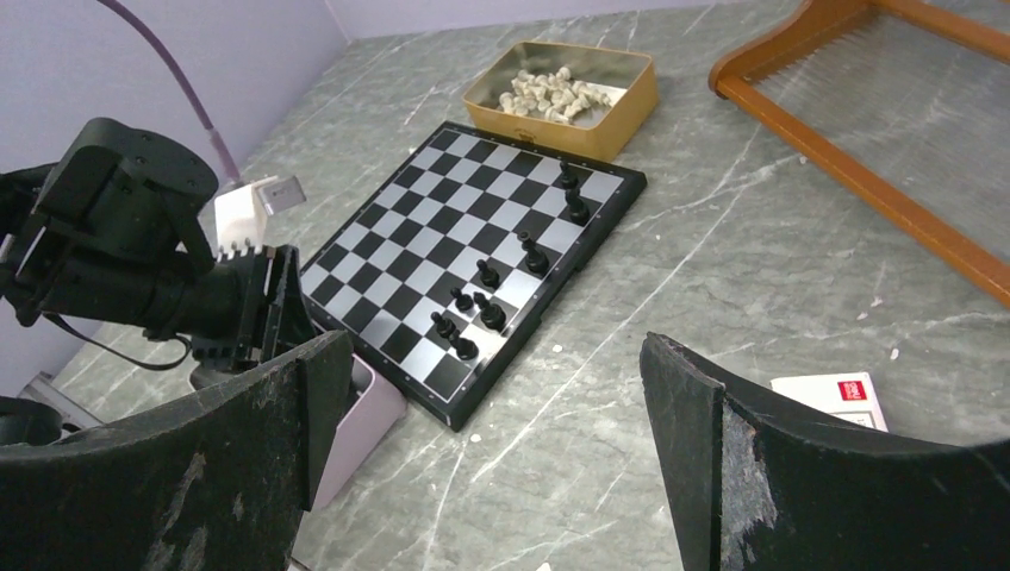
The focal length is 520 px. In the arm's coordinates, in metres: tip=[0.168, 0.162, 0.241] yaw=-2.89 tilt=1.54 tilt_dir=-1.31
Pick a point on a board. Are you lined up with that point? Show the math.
Board: pixel (472, 193)
Going straight down, the gripper lands at: (633, 529)
Offset right in the image ≈ -0.117 m
Offset up in the image ≈ 0.327 m
Image right, in the arm's axes = (cos(yaw), sin(yaw)) = (cos(-2.89), sin(-2.89)) = (-0.969, -0.249)
Image up, in the arm's axes = (-sin(yaw), cos(yaw)) = (0.249, -0.969)
Move = offset right × image right + offset up × image up = -0.117 × (-0.969, -0.249) + 0.327 × (0.249, -0.969) = (0.195, -0.288) m
New position = tip + move = (0.168, 0.162) + (0.195, -0.288) = (0.363, -0.126) m
Length of the move = √(0.195² + (-0.288)²) = 0.348 m
Lined up (within 0.02 m)? 0.348 ≥ 0.02, so no
